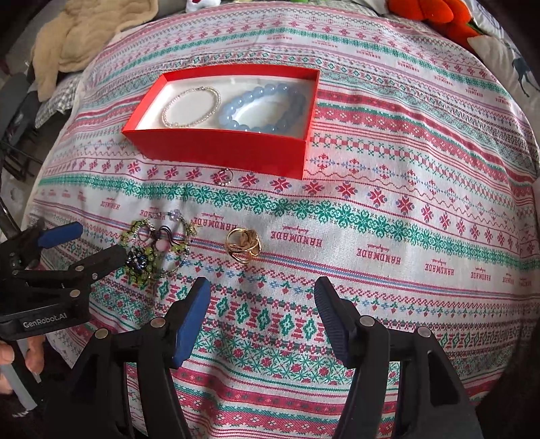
Prompt: Find the distance between the point at (224,262) and the point at (324,190). Report lengths in centimeters. No need to be exact. Tell me briefly.
Response: Just about 10 centimeters.

Prompt: whats closer to the camera the point at (224,262) or the point at (118,146)
Tell me briefly.
Response: The point at (224,262) is in front.

Prompt: distance camera the point at (293,223)
Report lengths in centimeters. No need to be exact. Tell me briefly.
Response: About 16 centimeters from the camera.

Prompt: What's the depth of the point at (389,229) in this frame, in centimeters? No need to be exact. Tell me briefly.
Response: The point at (389,229) sits about 15 centimeters away.

